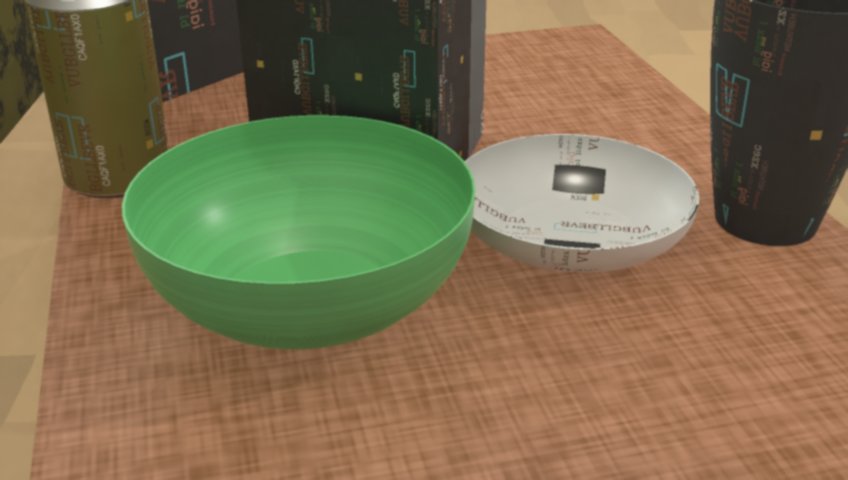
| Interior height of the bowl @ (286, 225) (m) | 0.061 |
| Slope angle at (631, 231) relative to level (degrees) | 0 |
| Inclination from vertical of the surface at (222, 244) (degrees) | 48 |
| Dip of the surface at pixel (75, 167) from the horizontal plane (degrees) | 90 |
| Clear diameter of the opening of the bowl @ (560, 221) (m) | 0.129 |
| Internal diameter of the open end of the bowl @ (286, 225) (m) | 0.160 |
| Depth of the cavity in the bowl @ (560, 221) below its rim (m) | 0.029 |
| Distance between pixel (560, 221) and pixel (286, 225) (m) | 0.154 |
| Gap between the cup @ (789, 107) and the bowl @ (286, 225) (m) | 0.145 |
